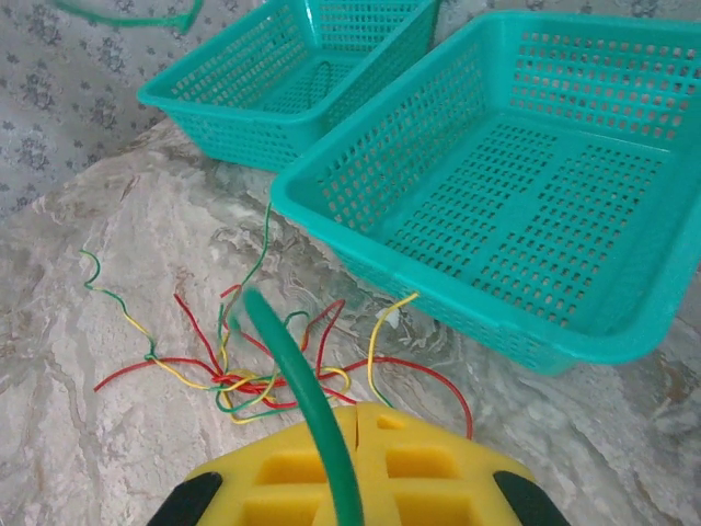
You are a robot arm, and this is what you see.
Input: Camera distance of the spot at (248, 381)? Use centimetres.
Output: 33.1 cm
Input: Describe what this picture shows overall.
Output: A yellow gripper reaches in from the bottom of the view over a marbled surface, with a green strand rising in front of it. Beyond it lies a loose tangle of red, green and yellow strands. Two teal containers with perforated sides sit toward the back, near a covering with a floral pattern.
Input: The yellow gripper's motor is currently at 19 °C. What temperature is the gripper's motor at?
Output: The gripper's motor is at 19 °C.
Input: Give an estimate of the distance between the spot at (248, 381) and pixel (70, 172). Use centimetres.
Output: 53.7 cm
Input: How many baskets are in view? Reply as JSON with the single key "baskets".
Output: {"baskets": 2}
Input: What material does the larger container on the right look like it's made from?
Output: It seems to be made of molded plastic.
